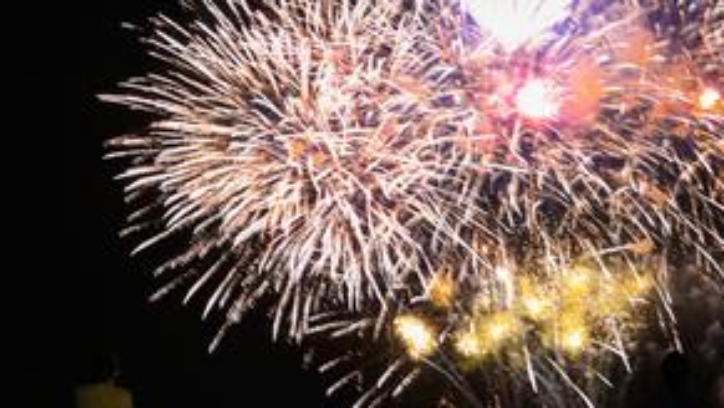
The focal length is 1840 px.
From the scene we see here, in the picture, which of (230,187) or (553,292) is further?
(553,292)

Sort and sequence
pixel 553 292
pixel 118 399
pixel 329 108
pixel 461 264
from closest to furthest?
pixel 118 399, pixel 329 108, pixel 461 264, pixel 553 292

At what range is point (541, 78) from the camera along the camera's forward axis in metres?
36.5

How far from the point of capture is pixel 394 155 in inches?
1411

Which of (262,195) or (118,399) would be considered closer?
(118,399)

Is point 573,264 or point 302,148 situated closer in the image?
point 302,148

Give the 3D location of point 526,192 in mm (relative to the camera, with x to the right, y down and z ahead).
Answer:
(3425, -233, 38284)

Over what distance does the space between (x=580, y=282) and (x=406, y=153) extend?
1955cm

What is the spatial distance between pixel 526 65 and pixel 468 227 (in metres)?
4.48

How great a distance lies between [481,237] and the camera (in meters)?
40.4

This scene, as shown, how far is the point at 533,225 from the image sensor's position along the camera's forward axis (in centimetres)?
3971

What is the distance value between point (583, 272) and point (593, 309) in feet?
11.0

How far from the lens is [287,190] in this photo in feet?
117

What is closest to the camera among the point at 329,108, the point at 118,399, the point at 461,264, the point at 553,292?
the point at 118,399

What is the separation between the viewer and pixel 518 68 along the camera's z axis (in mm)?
36258

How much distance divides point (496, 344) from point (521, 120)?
22698mm

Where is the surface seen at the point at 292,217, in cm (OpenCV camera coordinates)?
(-134, 26, 3581)

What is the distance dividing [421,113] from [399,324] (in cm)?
2428

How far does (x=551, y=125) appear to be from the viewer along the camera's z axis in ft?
121

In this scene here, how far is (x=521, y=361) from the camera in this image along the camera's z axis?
202 feet

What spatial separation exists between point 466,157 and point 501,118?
42.8 inches

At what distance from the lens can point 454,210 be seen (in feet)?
124

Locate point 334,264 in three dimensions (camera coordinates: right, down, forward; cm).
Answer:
(-52, 118, 3584)
